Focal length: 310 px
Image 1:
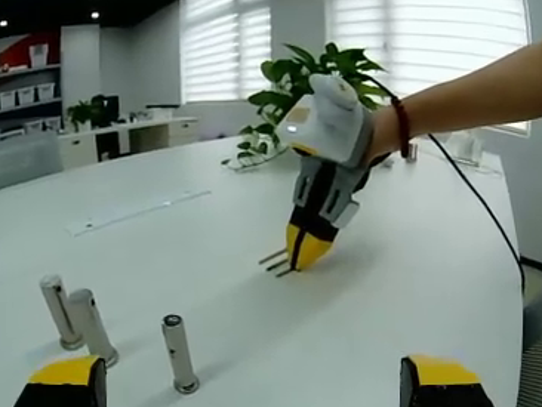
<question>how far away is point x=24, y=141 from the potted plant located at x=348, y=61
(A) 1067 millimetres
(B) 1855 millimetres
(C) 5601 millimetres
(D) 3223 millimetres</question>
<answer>A</answer>
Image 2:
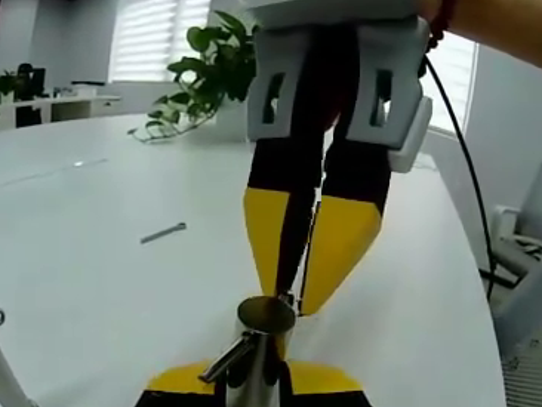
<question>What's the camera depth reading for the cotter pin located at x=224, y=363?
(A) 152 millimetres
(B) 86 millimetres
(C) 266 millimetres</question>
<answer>B</answer>
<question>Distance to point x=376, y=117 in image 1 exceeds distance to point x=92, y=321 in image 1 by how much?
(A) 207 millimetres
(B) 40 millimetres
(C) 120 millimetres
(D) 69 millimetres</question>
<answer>C</answer>
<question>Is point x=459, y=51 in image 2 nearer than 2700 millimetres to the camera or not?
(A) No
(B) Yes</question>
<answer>B</answer>
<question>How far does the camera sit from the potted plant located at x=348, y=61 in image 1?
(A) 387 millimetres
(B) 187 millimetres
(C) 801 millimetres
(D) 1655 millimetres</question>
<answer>C</answer>
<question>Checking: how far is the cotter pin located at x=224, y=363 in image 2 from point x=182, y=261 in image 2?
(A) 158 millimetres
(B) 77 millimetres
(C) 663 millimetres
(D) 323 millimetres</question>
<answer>A</answer>
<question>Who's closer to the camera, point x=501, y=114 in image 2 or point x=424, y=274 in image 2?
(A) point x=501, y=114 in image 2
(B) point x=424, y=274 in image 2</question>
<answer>B</answer>
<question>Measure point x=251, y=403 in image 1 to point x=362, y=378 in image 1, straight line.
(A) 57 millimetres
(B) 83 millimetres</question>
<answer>B</answer>
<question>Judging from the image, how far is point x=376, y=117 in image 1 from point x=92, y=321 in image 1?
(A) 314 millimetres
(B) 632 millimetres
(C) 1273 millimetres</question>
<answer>A</answer>
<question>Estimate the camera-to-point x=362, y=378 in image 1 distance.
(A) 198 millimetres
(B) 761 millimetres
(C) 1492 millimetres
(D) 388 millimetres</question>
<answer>A</answer>
